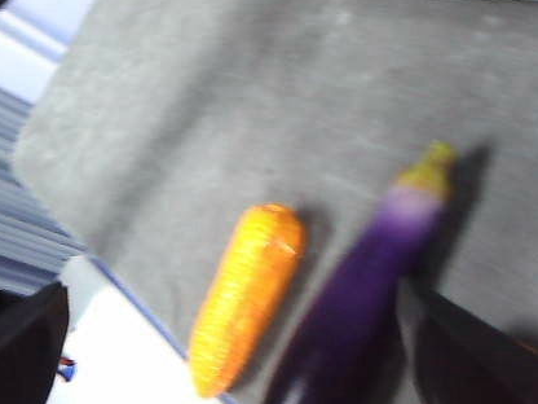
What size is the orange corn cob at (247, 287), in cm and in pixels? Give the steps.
True span: about 13.6 cm
Edges: (200, 393), (284, 207)
Apparent span = sqrt((284 - 200)^2 + (393 - 207)^2) = 204 px
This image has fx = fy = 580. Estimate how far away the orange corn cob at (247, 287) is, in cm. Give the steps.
Distance = focal length * true span / apparent span = 580 * 13.6 / 204 = 38.7 cm
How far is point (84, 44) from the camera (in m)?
0.816
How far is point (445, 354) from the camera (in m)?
0.098
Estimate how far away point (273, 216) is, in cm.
38.6
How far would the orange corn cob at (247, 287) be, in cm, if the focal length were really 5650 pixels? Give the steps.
Distance = focal length * true span / apparent span = 5650 * 13.6 / 204 = 376.7 cm
